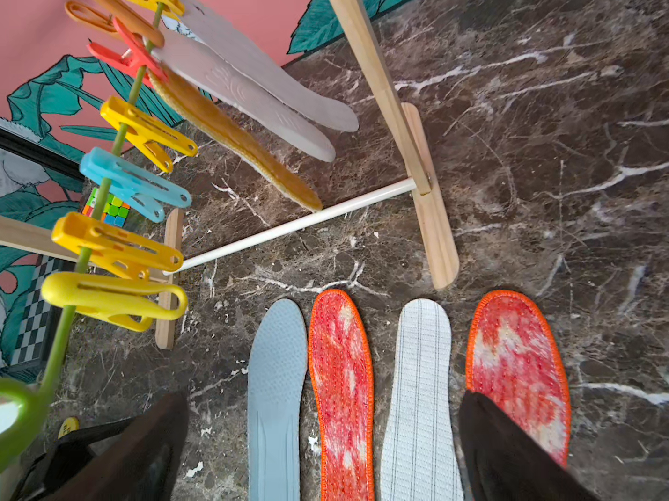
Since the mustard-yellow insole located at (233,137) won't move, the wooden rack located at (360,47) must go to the left in the image to meet it.
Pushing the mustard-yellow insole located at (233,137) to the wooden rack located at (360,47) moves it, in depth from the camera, closer
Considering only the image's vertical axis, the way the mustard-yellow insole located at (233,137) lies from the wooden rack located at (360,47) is down.
